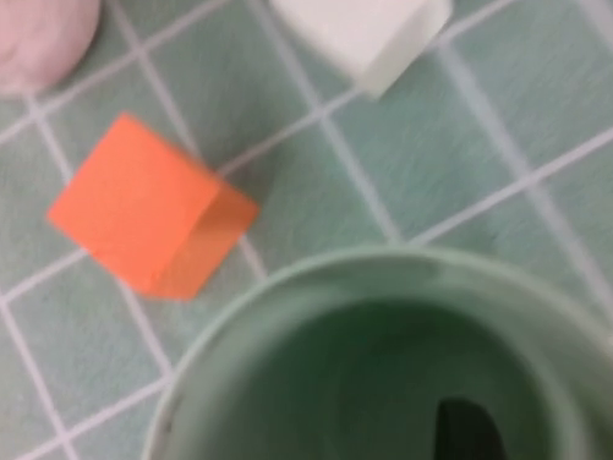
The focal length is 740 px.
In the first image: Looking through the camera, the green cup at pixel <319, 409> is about 206 mm away.
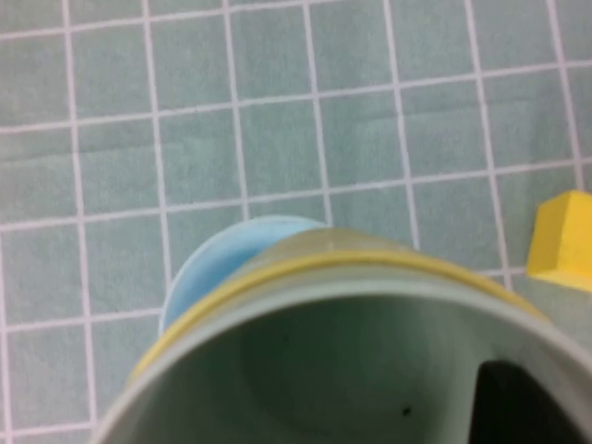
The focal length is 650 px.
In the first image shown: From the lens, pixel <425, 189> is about 225 mm away.
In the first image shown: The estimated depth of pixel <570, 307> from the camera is 198 mm.
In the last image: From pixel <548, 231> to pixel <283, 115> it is 136 mm.
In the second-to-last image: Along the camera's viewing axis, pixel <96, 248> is 203 mm out.
